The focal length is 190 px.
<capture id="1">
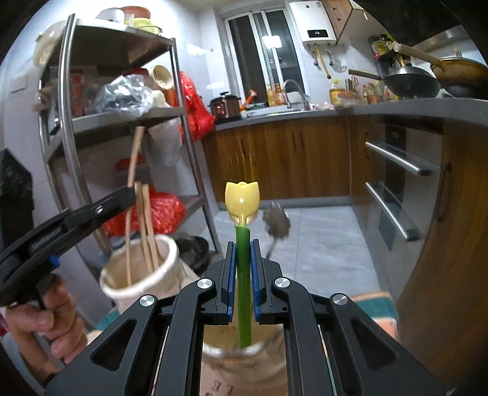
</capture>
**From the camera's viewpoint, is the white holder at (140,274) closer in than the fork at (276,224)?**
no

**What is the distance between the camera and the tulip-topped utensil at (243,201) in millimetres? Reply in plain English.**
It's about 132 millimeters away.

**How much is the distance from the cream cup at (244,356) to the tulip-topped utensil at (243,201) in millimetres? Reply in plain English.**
~107 millimeters

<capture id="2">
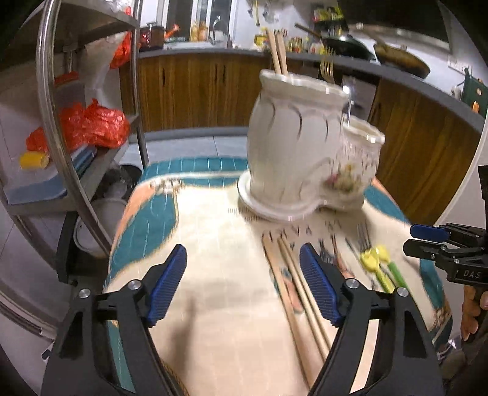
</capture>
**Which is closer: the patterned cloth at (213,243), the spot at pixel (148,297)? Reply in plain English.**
The spot at pixel (148,297) is nearer the lens.

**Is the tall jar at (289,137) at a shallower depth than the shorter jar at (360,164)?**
yes

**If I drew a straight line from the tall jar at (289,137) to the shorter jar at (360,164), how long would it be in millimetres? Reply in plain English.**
About 97 millimeters, straight-line.

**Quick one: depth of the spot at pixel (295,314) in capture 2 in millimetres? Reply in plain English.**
Roughly 135 millimeters from the viewpoint.

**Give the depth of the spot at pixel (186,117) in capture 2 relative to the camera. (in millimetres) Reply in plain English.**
I'd estimate 1403 millimeters.

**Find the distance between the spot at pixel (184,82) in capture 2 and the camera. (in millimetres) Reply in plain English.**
It's roughly 1194 millimeters from the lens.

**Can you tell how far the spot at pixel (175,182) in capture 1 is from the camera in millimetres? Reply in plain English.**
That's 1242 millimeters.

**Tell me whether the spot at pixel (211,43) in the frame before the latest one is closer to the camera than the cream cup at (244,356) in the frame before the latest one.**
no

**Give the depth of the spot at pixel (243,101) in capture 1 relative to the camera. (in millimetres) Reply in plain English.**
The camera is 1945 millimeters from the spot at pixel (243,101) in capture 1.

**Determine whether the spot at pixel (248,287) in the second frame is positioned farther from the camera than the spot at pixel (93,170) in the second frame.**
no

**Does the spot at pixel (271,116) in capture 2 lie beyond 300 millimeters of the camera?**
no

